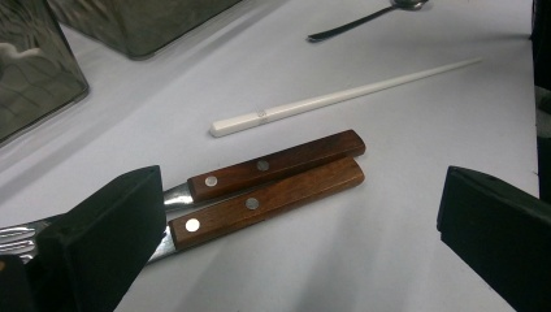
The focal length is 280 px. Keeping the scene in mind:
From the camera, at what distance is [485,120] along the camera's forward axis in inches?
8.08

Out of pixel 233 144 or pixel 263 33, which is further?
pixel 263 33

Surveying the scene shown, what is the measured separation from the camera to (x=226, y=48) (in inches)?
8.65

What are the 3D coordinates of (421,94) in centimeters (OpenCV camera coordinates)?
(11.2, -4.7, 21.5)

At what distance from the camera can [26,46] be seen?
0.437 feet

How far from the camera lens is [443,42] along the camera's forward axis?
270 millimetres

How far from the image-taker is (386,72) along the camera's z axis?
0.228 meters

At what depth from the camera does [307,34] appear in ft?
0.812

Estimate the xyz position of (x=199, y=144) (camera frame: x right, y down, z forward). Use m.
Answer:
(-0.044, -0.006, 0.161)

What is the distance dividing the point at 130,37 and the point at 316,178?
15.2 centimetres

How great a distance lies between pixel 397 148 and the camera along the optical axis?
0.583 ft

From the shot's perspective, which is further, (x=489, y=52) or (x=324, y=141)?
(x=489, y=52)

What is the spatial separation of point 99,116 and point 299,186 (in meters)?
0.124

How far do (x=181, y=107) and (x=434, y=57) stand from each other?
0.728 ft

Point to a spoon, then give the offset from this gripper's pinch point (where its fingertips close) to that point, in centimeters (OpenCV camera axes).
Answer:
(363, 20), offset (7.5, -13.9, 15.9)

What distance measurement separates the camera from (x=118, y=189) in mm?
73

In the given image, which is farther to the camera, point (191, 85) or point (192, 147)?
point (191, 85)

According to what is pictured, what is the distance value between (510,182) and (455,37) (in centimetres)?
17.5
